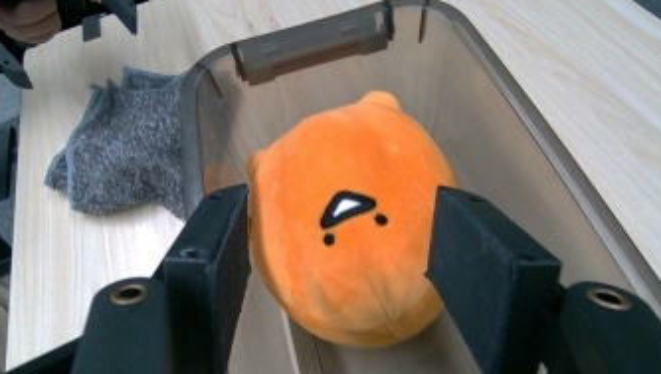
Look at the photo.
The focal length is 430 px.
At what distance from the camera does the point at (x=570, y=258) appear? 18.9 centimeters
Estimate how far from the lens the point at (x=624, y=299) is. 7.0 centimeters
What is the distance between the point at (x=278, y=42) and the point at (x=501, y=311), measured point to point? 21.6 centimeters
